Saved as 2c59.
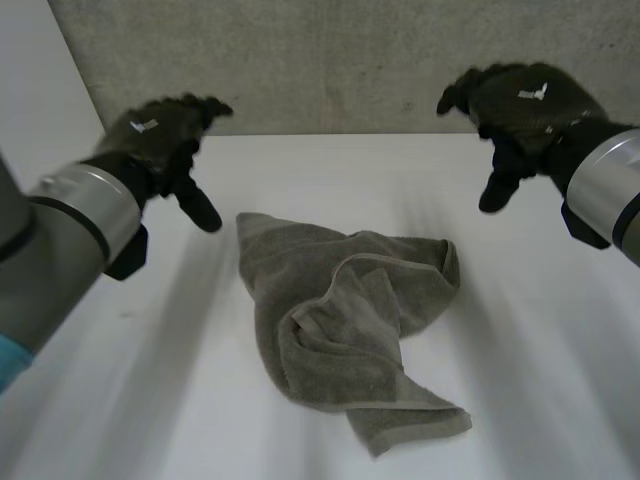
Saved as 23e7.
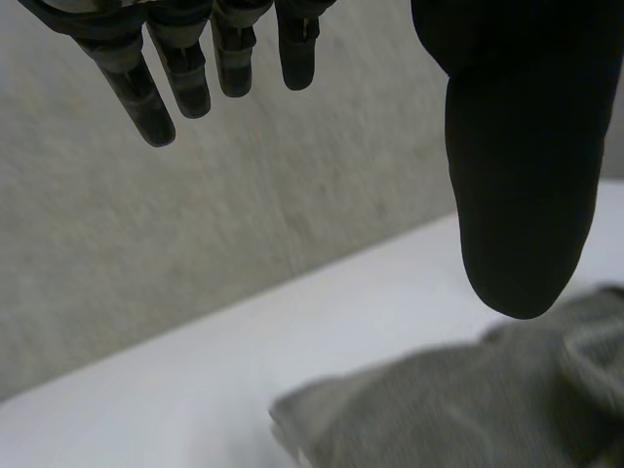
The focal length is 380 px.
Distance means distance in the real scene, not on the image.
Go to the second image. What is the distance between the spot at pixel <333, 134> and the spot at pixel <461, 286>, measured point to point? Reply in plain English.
36.0 cm
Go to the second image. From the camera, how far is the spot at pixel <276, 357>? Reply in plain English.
It's roughly 54.9 cm from the lens.
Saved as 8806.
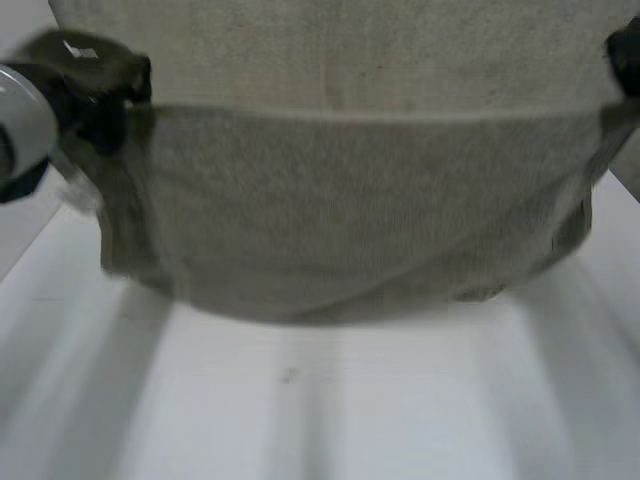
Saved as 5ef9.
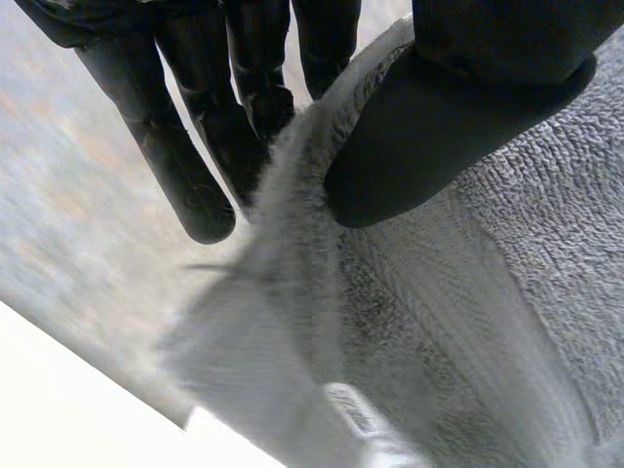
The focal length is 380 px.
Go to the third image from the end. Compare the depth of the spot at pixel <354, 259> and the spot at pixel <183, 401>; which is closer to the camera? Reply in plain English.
The spot at pixel <183, 401>, it seems.
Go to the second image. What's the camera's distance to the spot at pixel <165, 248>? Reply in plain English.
It's 65.8 cm away.
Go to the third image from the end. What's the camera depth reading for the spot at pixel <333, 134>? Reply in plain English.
Roughly 72.9 cm from the viewpoint.
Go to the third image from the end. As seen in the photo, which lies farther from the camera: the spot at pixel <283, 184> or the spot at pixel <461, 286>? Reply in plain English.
The spot at pixel <283, 184>, it's more distant.
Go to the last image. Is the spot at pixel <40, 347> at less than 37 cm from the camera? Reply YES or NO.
NO.
